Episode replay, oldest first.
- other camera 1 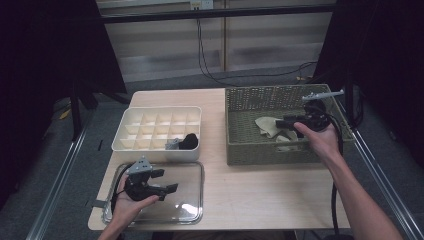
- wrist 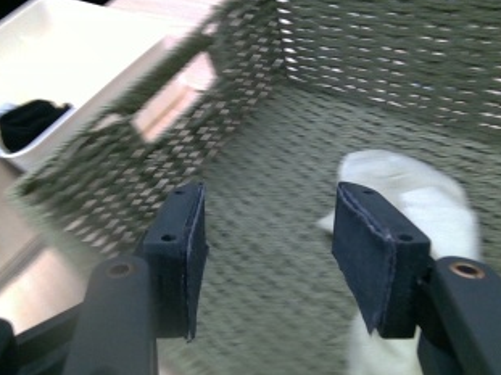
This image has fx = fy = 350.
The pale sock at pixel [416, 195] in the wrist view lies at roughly 23.8 cm from the camera.
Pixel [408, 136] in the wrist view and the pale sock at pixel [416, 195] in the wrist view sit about 7.1 cm from each other.
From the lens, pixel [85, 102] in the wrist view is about 30.5 cm away.
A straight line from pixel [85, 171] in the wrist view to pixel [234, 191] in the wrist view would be 11.9 cm long.
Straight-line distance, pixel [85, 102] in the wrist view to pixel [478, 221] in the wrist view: 32.1 cm.
